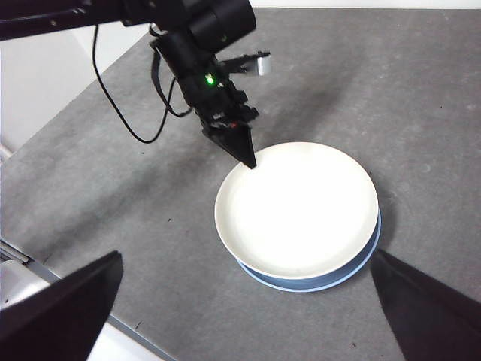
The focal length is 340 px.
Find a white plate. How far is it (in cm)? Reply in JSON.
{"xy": [297, 208], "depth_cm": 45.7}
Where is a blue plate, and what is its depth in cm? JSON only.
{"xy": [361, 263], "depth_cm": 39.0}
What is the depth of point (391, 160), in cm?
49.4
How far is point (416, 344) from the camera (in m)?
0.095
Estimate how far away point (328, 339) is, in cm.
37.2
